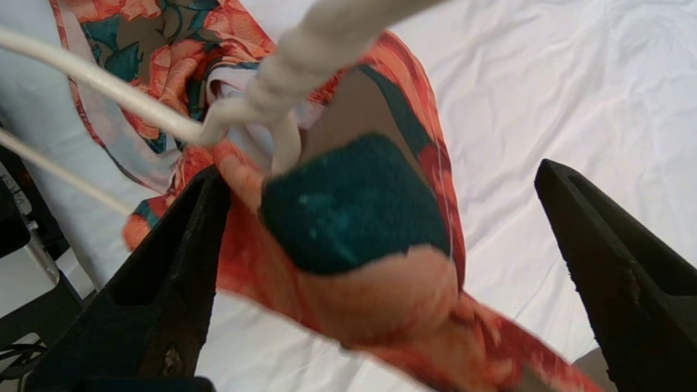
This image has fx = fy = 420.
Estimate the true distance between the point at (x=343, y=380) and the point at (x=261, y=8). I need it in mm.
Somewhere around 466 millimetres.
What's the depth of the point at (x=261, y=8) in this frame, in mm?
I'd say 500 millimetres.
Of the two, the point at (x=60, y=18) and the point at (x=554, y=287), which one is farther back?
The point at (x=554, y=287), I'd say.
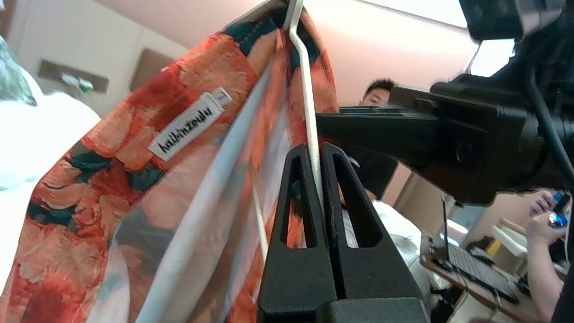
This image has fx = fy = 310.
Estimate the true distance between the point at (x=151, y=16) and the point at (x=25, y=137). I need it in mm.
Somewhere around 1385 millimetres.
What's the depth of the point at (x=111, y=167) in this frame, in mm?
I'd say 168 millimetres.
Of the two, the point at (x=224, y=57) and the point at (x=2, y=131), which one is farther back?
The point at (x=2, y=131), I'd say.
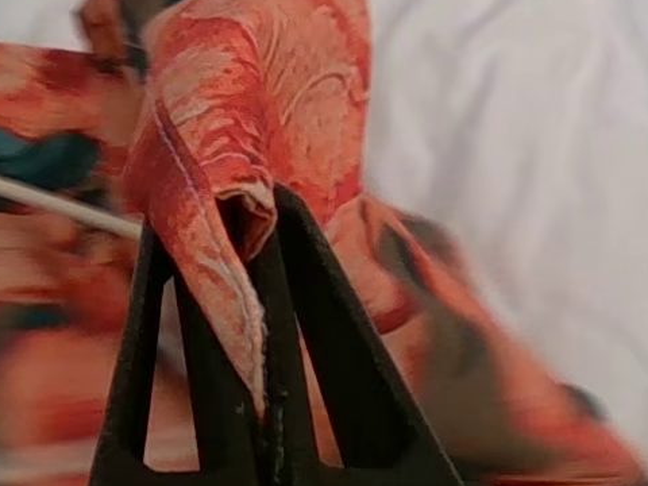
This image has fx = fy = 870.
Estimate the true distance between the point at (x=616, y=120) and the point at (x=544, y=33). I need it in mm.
Somewhere around 64 millimetres.
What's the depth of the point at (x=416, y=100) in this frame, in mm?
I'd say 491 millimetres.
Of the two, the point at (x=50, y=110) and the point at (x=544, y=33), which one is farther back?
The point at (x=544, y=33), I'd say.
